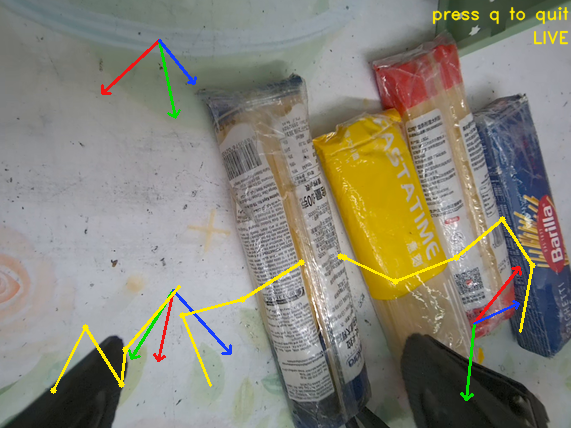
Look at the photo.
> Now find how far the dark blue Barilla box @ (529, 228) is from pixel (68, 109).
roughly 42.0 cm
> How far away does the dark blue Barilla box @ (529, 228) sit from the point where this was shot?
Estimated at 31.0 cm.
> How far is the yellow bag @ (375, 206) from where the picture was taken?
24.4 cm, roughly.
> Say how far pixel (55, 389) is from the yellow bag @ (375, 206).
Just about 22.4 cm.
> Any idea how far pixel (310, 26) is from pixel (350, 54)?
approx 4.4 cm
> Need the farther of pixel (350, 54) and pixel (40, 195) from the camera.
Pixel (350, 54) is further.
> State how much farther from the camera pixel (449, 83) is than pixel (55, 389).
By about 18.6 cm.
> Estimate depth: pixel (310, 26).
Its depth is about 23.6 cm.
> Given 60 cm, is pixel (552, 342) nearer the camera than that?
yes
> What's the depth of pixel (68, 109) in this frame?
Its depth is about 17.6 cm.
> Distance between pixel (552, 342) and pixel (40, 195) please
It comes to 50.6 cm.
